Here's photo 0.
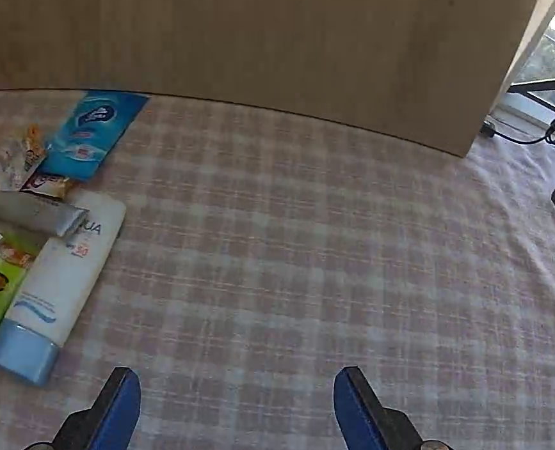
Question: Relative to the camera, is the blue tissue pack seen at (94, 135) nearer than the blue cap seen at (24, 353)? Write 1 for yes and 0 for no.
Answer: 0

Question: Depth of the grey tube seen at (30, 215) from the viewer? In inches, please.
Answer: 9.5

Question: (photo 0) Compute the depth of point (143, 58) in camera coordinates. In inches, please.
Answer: 12.4

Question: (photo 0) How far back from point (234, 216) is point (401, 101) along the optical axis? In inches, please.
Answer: 2.4

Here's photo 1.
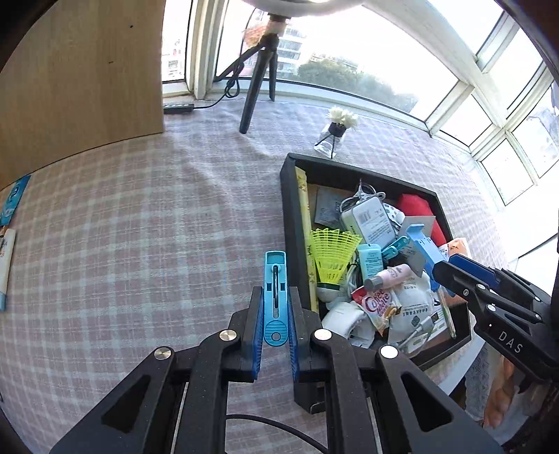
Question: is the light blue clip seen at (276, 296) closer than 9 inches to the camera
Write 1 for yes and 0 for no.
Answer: 1

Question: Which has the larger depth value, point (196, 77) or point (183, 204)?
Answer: point (196, 77)

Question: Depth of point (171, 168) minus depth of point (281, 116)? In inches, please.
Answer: -4.2

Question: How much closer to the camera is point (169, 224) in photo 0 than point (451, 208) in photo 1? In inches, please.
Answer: 6.2

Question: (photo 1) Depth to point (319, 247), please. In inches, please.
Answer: 9.4

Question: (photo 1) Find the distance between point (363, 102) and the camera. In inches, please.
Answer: 19.6

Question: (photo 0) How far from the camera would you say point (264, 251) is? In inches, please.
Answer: 10.2

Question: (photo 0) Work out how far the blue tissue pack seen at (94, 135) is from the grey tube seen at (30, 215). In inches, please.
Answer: 3.4

